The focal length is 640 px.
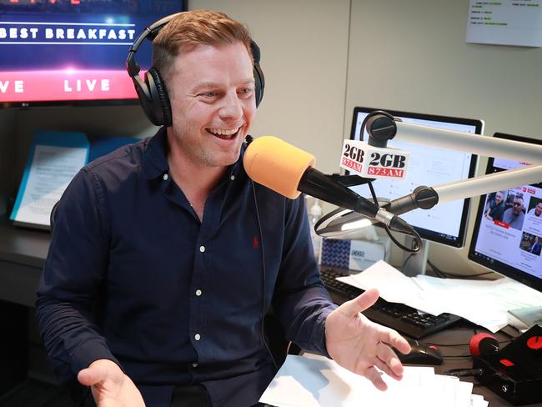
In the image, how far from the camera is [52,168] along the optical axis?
7.68 ft

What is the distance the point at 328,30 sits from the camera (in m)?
2.20

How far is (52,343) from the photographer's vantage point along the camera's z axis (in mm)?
1339

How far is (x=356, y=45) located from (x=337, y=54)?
75 millimetres

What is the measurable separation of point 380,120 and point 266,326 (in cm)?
139

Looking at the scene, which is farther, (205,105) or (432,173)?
(432,173)

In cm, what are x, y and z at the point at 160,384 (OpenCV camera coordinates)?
(-25, 41, 145)

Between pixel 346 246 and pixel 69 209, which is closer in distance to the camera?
pixel 69 209

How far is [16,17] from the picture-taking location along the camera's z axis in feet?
6.59

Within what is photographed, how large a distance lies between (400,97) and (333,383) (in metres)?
1.10

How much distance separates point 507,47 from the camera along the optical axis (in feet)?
6.42

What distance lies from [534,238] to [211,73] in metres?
0.92

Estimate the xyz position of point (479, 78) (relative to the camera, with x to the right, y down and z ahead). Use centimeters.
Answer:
(66, -39, 201)

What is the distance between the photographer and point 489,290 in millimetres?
1879

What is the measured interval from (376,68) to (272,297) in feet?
3.05

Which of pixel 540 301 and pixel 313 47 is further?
pixel 313 47

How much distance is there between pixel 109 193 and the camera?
146cm

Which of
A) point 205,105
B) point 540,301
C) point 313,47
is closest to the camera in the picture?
point 205,105

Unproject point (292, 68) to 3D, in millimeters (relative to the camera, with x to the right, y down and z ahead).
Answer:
(76, -483, 2279)

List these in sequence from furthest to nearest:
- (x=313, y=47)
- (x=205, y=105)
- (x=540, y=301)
(x=313, y=47) > (x=540, y=301) > (x=205, y=105)

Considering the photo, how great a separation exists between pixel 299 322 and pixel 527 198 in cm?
68

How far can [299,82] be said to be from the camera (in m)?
2.28

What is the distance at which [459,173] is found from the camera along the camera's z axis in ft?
6.08
